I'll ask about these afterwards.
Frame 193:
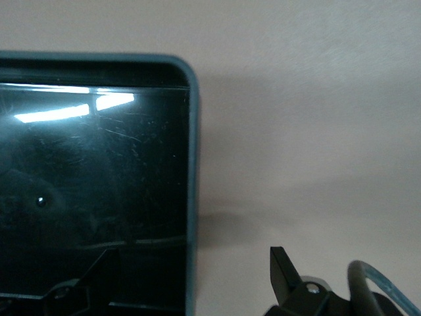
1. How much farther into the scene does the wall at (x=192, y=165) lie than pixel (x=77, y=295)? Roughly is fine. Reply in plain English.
Something like 5 inches.
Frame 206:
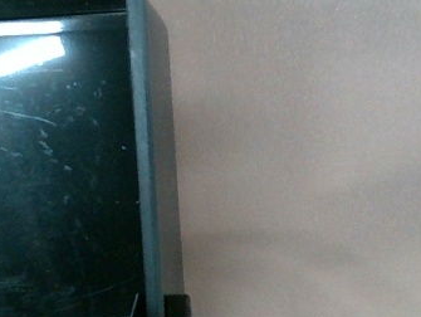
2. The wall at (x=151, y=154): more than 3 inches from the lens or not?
yes
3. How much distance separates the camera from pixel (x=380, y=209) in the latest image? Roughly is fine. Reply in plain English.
It's 9 inches away.
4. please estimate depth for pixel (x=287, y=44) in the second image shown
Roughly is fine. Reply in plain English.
8 inches from the camera.
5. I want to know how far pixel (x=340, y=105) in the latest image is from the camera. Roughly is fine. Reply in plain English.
It's about 9 inches away.
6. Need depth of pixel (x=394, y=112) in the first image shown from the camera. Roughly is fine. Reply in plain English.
Estimated at 8 inches.
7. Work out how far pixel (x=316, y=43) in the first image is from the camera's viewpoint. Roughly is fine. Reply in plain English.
The camera is 8 inches from pixel (x=316, y=43) in the first image.
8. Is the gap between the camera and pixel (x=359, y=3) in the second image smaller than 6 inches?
no
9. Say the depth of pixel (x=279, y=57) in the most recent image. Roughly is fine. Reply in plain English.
Its depth is about 8 inches.
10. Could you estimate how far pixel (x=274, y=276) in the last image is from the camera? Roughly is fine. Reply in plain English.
It's about 9 inches away.
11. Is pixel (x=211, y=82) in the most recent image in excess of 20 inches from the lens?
no
